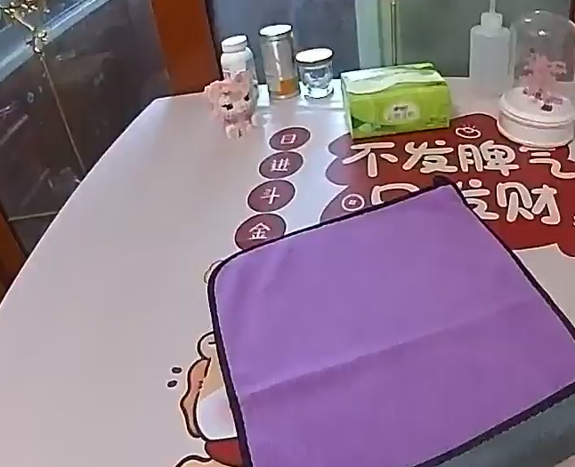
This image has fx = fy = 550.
Assess if point (x=218, y=409) is at a larger distance from the camera than point (x=60, y=260). True or false?
false

How far does point (x=506, y=16) lie from the point of view of this shot (centimeters)?
79.3 cm

For this image, determine the depth of point (x=314, y=144). Answer in centimeters.
72.5 cm

